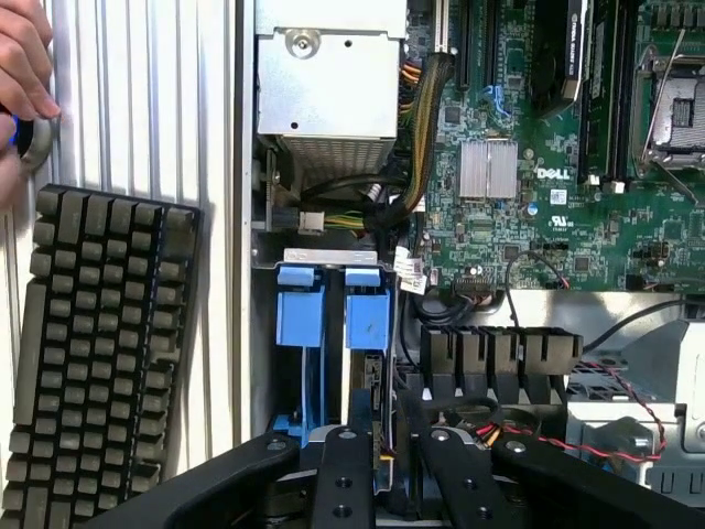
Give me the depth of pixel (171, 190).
It's roughly 36 cm from the lens.
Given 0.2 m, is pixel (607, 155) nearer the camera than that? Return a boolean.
false
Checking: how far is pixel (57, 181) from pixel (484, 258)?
Around 36 cm.
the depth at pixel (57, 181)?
Pixel (57, 181) sits about 36 cm away.
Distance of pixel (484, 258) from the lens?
I'd say 35 cm.
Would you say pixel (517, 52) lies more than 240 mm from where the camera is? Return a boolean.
true
